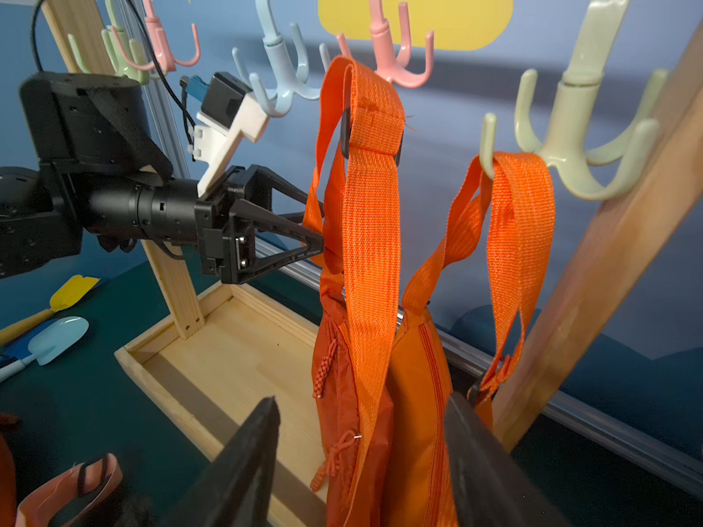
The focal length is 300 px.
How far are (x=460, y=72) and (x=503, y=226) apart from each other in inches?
11.50

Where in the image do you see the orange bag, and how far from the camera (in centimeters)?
(415,411), 39.4 centimeters

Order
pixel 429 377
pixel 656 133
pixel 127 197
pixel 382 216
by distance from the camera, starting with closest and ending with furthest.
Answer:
pixel 656 133 < pixel 382 216 < pixel 127 197 < pixel 429 377

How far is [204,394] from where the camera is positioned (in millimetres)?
516

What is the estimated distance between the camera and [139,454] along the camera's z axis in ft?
1.477

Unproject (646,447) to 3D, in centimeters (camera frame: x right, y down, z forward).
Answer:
(40.7, 23.7, 41.7)

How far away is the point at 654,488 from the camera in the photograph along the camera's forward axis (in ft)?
1.454

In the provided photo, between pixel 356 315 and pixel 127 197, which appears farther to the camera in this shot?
pixel 127 197

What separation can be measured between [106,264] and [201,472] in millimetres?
551

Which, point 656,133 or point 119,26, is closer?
point 656,133

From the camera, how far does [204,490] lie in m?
0.063

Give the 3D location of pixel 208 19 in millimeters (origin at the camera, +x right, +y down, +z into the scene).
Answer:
(-270, -431, 539)

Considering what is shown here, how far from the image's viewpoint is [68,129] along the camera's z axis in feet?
0.718

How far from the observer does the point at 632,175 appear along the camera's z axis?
11.9 centimetres

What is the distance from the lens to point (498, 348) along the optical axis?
6.92 inches

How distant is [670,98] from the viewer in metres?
0.111

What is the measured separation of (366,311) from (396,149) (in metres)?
0.101

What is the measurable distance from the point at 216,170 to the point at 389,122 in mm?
156
